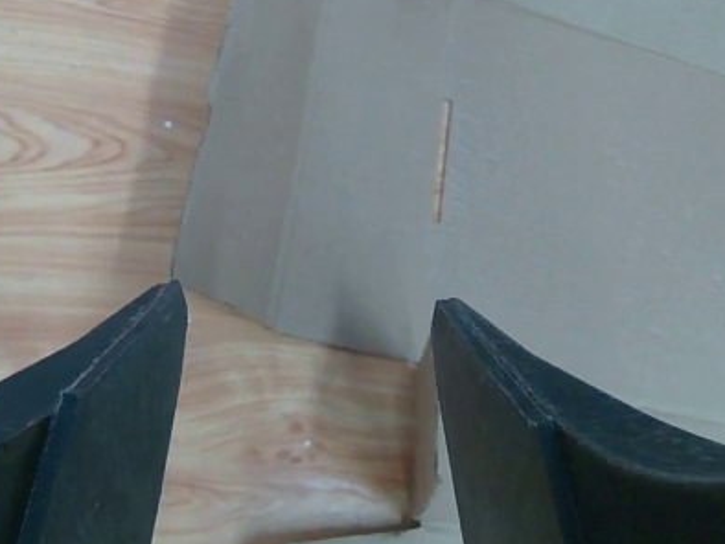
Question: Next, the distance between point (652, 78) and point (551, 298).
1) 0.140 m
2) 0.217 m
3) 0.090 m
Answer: 1) 0.140 m

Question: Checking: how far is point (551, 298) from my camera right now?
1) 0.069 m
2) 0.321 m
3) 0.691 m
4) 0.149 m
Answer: 2) 0.321 m

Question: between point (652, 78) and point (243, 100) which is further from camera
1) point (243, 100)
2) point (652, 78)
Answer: 2) point (652, 78)

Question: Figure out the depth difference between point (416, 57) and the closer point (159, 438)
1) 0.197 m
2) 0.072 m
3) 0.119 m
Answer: 1) 0.197 m

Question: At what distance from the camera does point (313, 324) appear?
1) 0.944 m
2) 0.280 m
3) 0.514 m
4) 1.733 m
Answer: 2) 0.280 m

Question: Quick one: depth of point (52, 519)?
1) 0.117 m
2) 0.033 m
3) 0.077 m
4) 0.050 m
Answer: 3) 0.077 m

